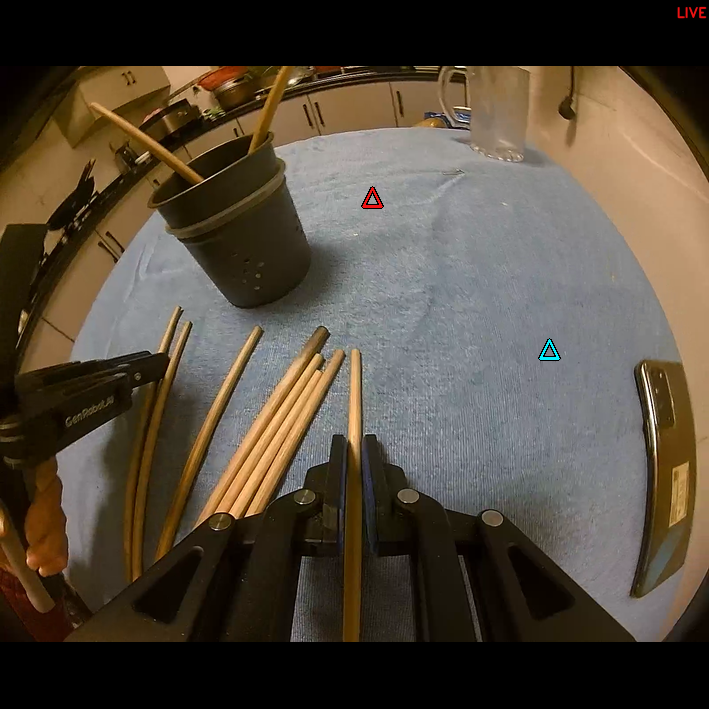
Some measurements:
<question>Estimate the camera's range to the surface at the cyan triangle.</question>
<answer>approximately 128 mm</answer>
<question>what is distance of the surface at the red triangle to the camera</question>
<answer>approximately 214 mm</answer>
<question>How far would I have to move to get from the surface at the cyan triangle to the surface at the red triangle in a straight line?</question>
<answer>approximately 196 mm</answer>
